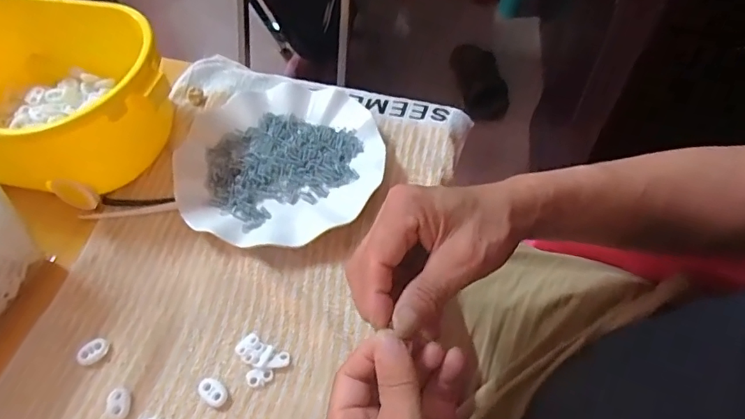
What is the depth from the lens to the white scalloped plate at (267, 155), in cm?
45.5
